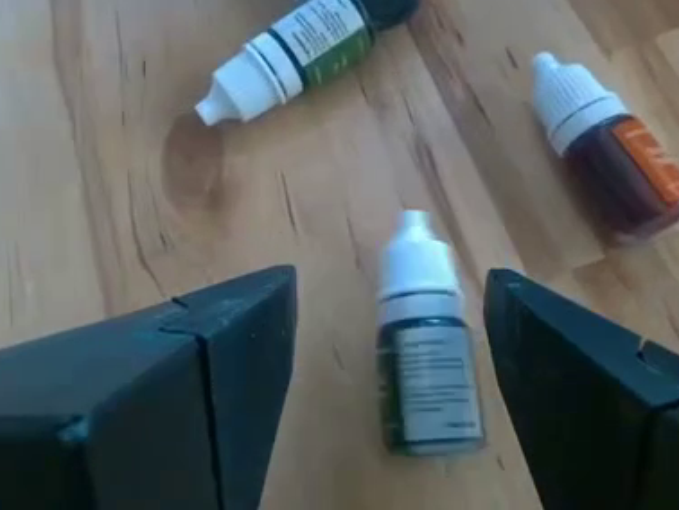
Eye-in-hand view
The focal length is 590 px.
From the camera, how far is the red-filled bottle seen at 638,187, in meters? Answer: 0.118 m, roughly.
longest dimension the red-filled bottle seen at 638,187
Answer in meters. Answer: It's about 0.050 m long.
